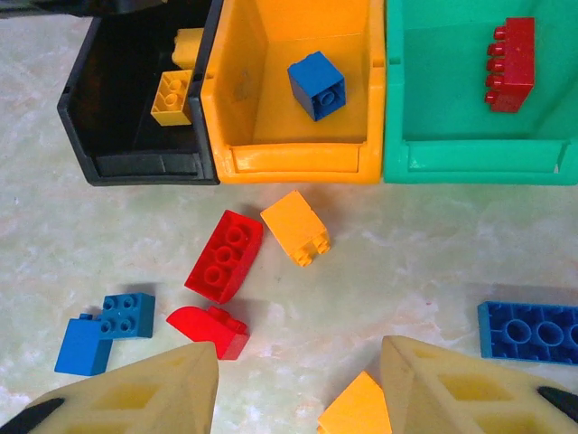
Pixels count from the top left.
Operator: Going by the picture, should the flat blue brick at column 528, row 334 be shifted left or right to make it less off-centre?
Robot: Left.
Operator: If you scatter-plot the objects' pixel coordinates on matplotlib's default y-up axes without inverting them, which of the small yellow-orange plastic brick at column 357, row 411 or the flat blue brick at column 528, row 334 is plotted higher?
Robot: The small yellow-orange plastic brick.
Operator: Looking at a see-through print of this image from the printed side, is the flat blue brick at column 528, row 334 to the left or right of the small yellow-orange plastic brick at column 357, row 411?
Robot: Right.
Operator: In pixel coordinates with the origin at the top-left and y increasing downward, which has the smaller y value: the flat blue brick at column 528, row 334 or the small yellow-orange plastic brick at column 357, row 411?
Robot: The flat blue brick.
